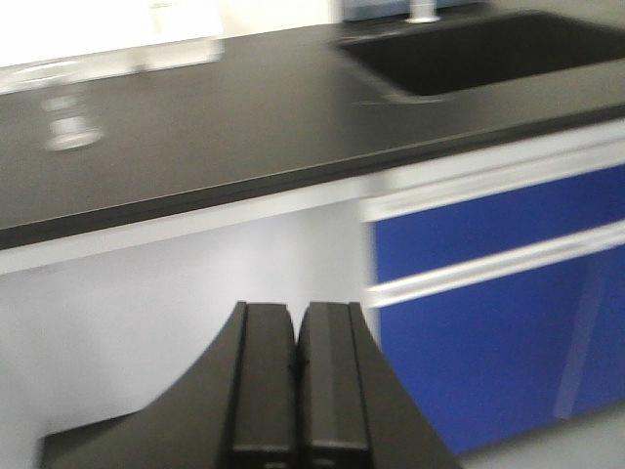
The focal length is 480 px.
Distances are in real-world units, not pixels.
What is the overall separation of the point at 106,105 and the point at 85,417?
690mm

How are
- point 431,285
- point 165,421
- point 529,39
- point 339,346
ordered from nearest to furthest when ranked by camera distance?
1. point 165,421
2. point 339,346
3. point 431,285
4. point 529,39

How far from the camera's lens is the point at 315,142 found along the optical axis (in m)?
0.572

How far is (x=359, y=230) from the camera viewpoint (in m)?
0.619

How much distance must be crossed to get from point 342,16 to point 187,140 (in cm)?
65.2

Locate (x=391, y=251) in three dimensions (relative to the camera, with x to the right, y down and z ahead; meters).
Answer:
(0.117, 0.051, 0.628)

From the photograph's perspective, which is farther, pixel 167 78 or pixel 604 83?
pixel 167 78

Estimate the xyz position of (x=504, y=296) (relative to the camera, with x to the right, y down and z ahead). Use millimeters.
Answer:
(307, 127, 733)

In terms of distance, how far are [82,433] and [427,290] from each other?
0.913 meters

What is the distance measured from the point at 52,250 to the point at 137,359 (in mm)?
558

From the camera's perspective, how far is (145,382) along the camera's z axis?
1.022m

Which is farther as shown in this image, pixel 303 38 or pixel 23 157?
pixel 303 38

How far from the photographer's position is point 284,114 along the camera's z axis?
0.660 m

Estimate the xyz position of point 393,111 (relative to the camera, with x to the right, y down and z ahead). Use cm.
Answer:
(11.9, -13.1, 62.8)

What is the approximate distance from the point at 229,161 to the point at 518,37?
84.3 centimetres

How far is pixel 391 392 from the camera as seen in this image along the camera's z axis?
85 millimetres

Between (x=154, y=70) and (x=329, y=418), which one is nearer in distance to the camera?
(x=329, y=418)

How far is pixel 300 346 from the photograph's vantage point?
10.6cm

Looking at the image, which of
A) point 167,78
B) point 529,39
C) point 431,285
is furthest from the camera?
point 529,39

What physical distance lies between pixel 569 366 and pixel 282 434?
3.097ft

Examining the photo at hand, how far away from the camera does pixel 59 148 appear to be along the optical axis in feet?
2.072

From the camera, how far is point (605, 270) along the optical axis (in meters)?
0.777

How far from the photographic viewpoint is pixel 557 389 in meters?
0.851
